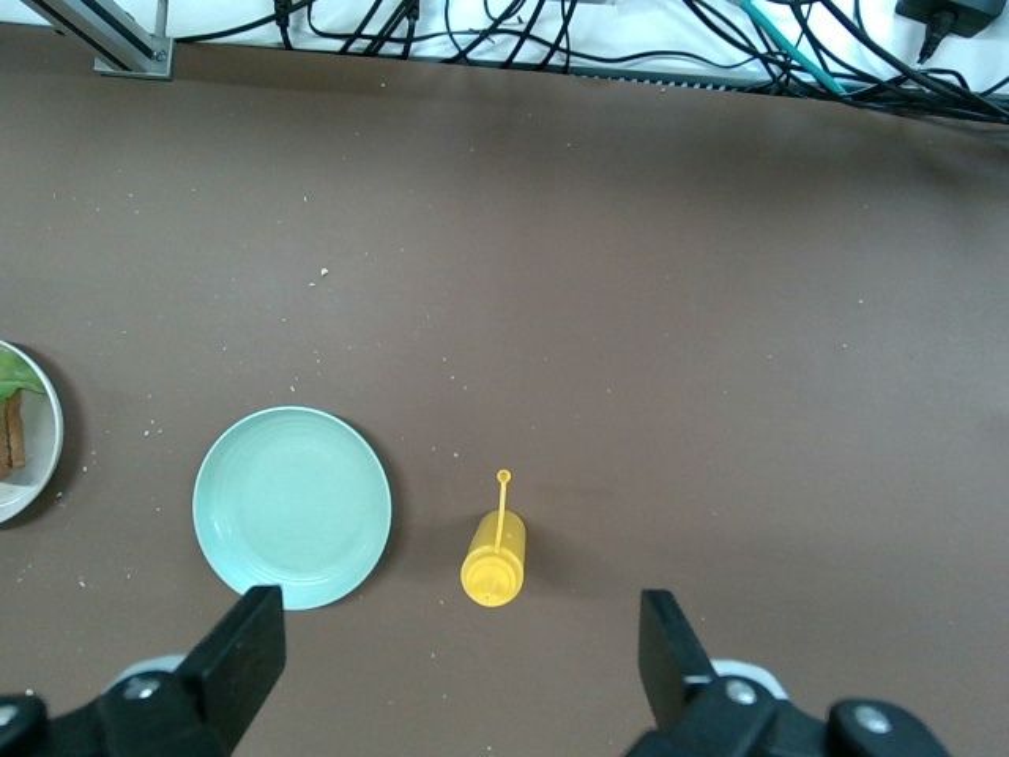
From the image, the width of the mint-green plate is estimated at 0.19 m.
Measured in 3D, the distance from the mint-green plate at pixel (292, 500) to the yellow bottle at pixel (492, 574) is 0.26 m.
